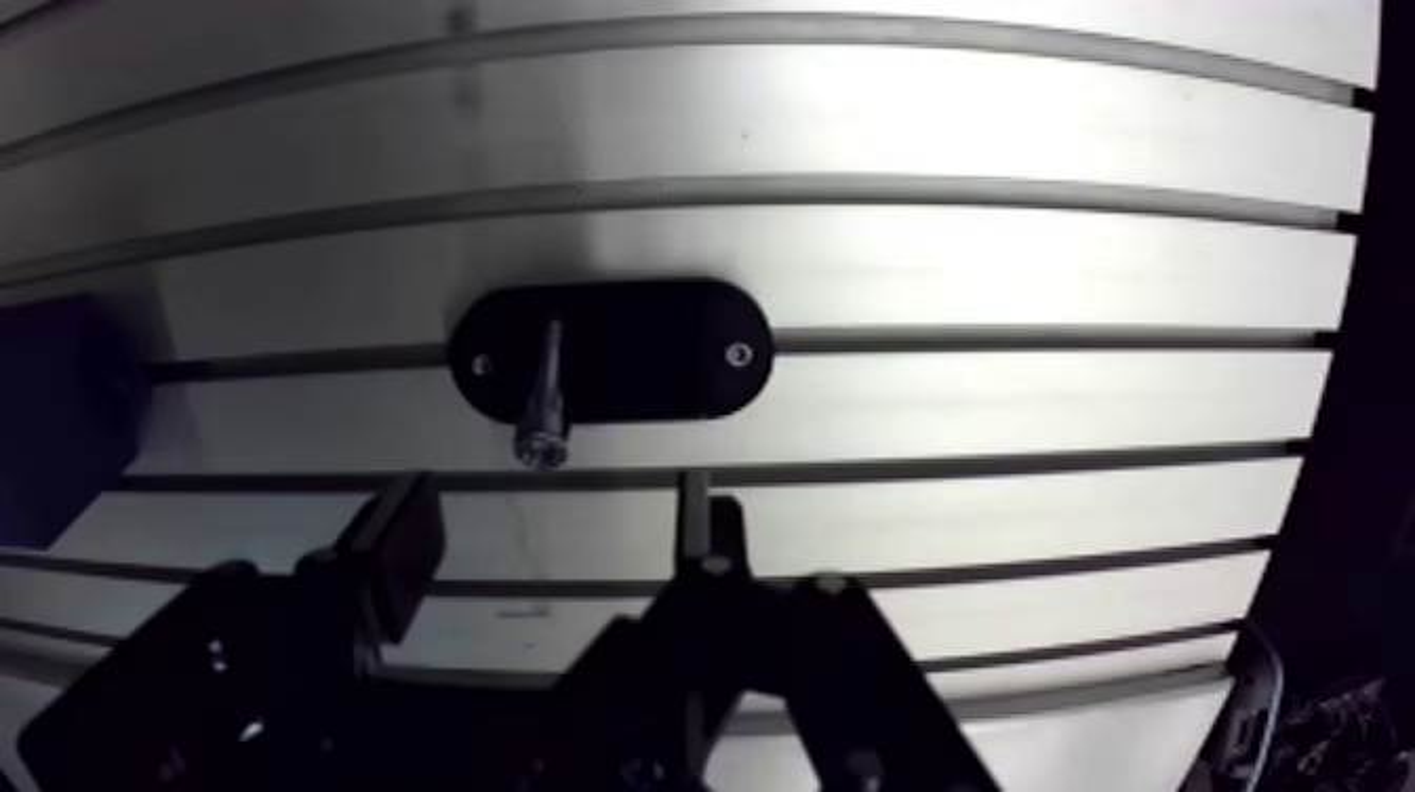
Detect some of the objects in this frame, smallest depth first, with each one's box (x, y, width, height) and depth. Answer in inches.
- metal peg: [514, 320, 55, 150], 8.4 in
- dark blue box: [0, 297, 152, 251], 9.4 in
- black oval mounting plate: [449, 280, 326, 143], 9.8 in

